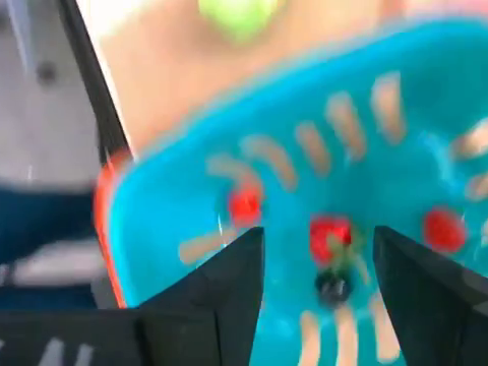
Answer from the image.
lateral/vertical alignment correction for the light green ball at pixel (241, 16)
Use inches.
Left: 1.7 inches / up: 3.2 inches
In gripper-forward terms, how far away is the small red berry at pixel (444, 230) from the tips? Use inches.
Approximately 3.2 inches
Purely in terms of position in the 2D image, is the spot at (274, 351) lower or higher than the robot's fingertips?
Lower
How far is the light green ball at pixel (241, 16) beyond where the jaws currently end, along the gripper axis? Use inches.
Approximately 5.7 inches
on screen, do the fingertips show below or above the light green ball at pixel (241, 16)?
Below
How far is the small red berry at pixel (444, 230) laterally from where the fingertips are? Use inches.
Right: 3.3 inches
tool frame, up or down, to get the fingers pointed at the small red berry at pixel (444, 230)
Down
